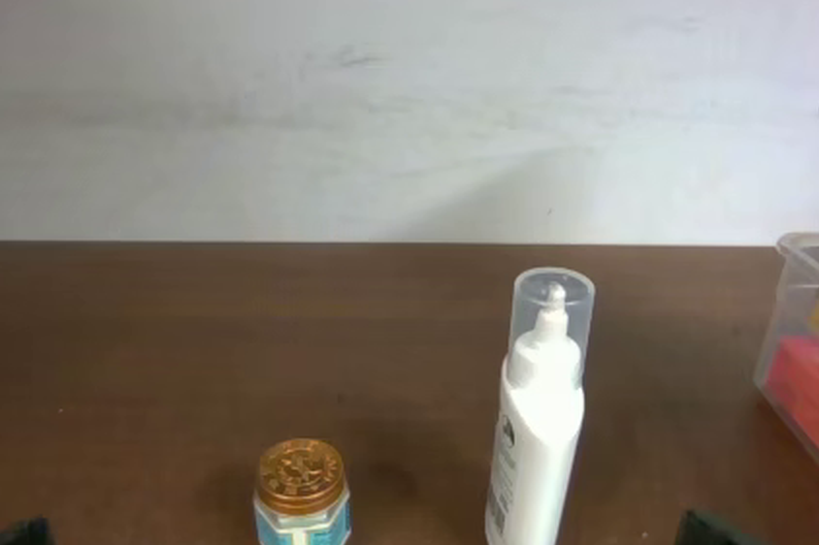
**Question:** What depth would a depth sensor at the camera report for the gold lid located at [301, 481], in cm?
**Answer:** 27.3 cm

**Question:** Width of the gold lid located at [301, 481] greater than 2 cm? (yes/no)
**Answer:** yes

